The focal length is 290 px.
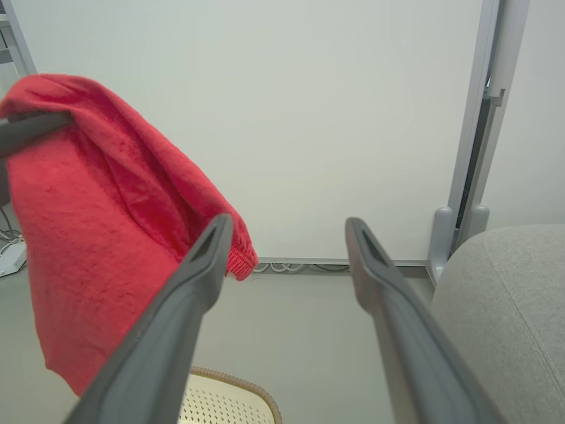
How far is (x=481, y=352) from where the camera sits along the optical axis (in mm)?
313

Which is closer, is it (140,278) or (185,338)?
(185,338)

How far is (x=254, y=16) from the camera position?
0.539 meters

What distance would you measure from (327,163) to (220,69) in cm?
30.4

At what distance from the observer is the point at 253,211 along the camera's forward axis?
762mm

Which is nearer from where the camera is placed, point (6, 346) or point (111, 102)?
point (111, 102)

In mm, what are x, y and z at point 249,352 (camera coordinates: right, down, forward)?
(-75, 323, 664)

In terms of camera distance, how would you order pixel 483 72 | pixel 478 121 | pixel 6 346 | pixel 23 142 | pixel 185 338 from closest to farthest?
pixel 185 338, pixel 23 142, pixel 483 72, pixel 478 121, pixel 6 346

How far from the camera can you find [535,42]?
0.481 meters

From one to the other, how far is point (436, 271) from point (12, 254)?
146.3cm

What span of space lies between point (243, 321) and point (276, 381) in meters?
0.187

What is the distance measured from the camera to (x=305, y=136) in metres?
0.641

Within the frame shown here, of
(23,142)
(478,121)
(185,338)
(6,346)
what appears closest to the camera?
(185,338)

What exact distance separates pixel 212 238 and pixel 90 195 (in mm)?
102

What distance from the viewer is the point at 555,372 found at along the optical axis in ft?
0.762

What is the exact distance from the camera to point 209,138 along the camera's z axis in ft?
2.225

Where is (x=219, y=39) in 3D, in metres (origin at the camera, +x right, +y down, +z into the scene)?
(-0.127, -0.346, 0.569)

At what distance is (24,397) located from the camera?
2.004ft

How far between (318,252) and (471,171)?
41.9 cm

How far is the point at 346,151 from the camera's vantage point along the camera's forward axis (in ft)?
2.101

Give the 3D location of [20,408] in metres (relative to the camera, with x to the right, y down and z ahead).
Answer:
(-0.556, 0.417, 0.589)

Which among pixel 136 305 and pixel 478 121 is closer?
pixel 136 305

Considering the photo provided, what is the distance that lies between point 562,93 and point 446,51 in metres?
0.245
